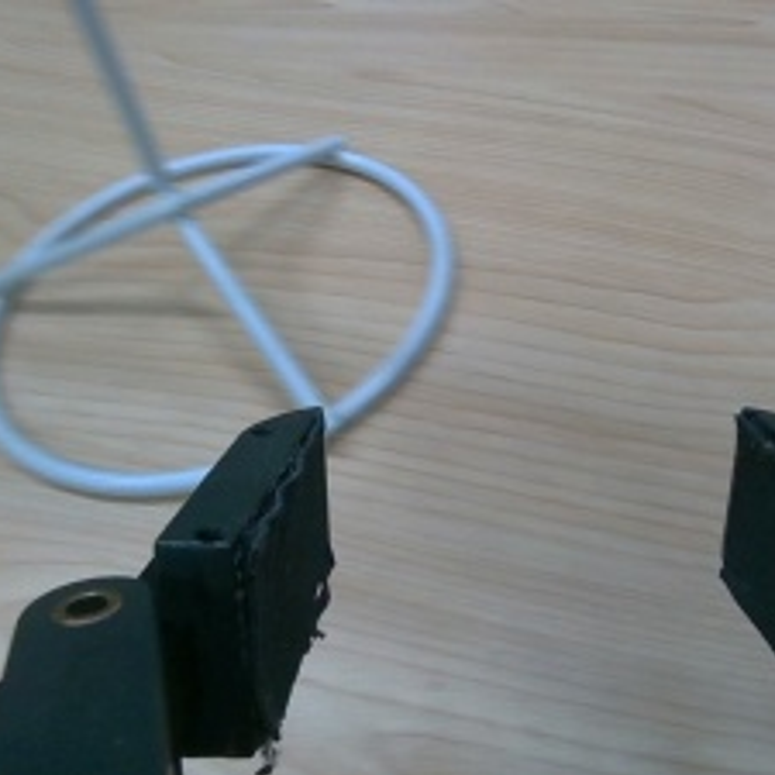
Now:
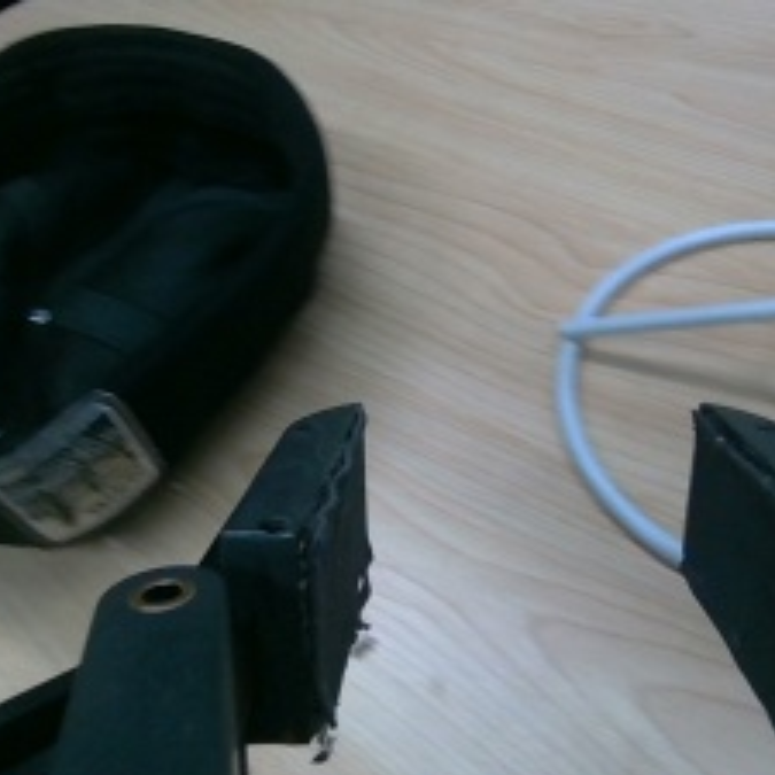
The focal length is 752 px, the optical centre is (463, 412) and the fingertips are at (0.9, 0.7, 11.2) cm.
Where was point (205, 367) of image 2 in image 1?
out of view
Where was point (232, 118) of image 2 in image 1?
out of view
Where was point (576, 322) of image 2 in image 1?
out of view
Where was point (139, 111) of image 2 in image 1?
out of view
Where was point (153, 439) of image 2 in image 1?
out of view
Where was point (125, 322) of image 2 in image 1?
out of view
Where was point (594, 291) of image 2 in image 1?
[29, 243]
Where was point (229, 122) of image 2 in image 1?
out of view
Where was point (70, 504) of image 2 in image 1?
out of view
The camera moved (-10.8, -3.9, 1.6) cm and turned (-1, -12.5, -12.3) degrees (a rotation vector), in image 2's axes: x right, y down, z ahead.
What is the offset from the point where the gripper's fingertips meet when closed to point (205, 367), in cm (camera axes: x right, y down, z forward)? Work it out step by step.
Match in image 1: out of view, so can't triangulate
Depth ≈ 19.7 cm
Right of the camera = (x - centre x) × depth / focal length = (205 - 463) × 19.7 / 752 = -6.8 cm
Down from the camera = (y - centre y) × depth / focal length = (367 - 412) × 19.7 / 752 = -1.2 cm
From the fingertips = (right, down, depth) - fingertips = (-6.8, -1.2, 19.7) - (0.9, 0.7, 11.2) = (-7.7, -1.9, 8.5) cm
Would the fingertips close on that exact spot? no
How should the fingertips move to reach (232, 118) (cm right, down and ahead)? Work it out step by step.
Match in image 1: out of view, so can't triangulate
Depth ≈ 26.8 cm
Right of the camera = (x - centre x) × depth / focal length = (232 - 463) × 26.8 / 752 = -8.2 cm
Down from the camera = (y - centre y) × depth / focal length = (118 - 412) × 26.8 / 752 = -10.5 cm
From the fingertips = (right, down, depth) - fingertips = (-8.2, -10.5, 26.8) - (0.9, 0.7, 11.2) = (-9.1, -11.2, 15.6) cm
Would the fingertips close on that exact spot? no
